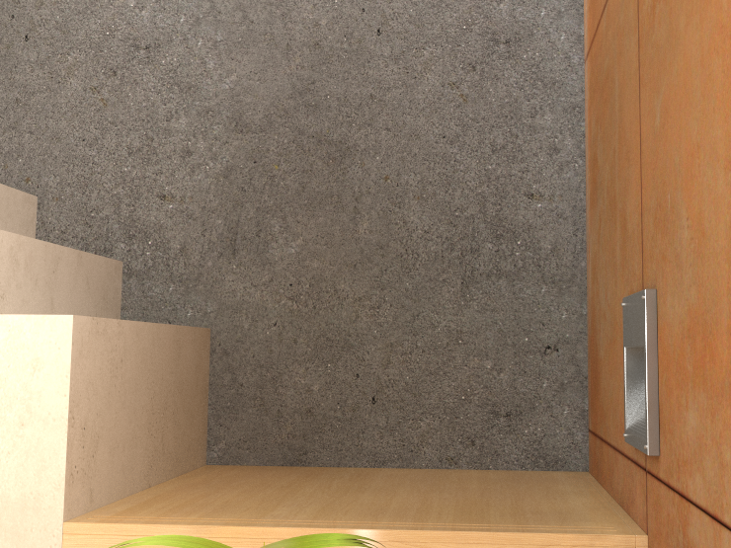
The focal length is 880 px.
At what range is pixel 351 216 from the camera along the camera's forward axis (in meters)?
2.36

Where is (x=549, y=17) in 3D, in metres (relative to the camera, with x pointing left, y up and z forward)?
(-0.50, 0.70, 2.34)

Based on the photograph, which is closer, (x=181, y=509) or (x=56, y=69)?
(x=181, y=509)

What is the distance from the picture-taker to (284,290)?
2.37m

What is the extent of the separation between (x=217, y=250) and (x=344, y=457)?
2.14 feet

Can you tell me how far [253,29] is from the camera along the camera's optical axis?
2446mm

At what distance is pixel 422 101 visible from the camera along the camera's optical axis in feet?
7.76

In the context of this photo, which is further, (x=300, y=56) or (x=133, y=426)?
(x=300, y=56)

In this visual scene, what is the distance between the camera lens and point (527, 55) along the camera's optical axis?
234cm

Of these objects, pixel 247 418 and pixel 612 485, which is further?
pixel 247 418

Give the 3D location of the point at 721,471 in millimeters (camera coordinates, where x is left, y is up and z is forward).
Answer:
(-411, -228, 990)

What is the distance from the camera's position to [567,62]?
7.62ft

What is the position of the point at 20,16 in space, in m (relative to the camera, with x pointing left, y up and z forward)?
(0.98, 0.73, 2.54)

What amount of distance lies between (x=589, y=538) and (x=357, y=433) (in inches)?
37.4

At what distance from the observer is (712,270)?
1027mm

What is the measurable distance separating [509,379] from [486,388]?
64mm

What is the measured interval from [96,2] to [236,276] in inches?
34.8

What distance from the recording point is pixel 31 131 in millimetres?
2500

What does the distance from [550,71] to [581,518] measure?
1.25 m

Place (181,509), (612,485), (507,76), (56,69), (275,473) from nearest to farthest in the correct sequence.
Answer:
(181,509) < (612,485) < (275,473) < (507,76) < (56,69)

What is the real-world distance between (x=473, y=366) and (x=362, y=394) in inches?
11.9

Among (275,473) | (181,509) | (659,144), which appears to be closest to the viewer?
(659,144)

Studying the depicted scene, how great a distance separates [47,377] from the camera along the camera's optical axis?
1588 mm
